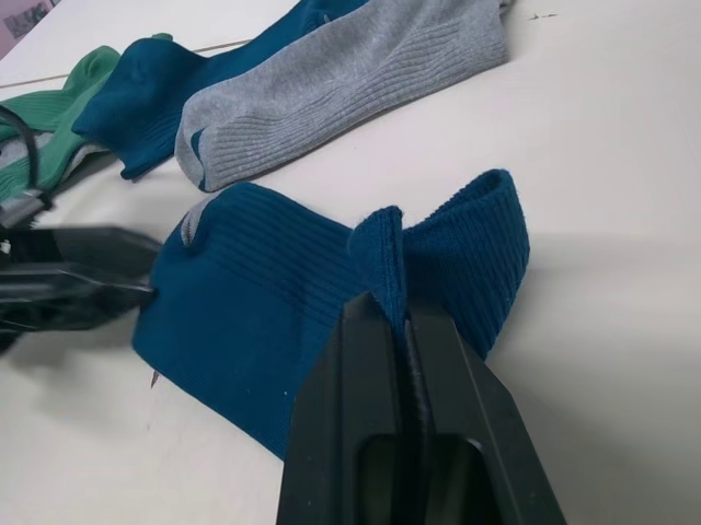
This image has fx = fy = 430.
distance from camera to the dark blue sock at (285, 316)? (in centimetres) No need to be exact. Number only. 14
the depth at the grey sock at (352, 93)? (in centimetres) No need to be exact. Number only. 20
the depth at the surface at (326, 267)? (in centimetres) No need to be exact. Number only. 15
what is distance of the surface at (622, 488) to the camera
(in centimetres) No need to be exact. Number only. 9
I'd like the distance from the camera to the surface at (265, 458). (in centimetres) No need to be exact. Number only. 13
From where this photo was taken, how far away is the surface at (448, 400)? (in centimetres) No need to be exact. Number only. 6
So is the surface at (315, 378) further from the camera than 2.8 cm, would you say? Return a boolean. True
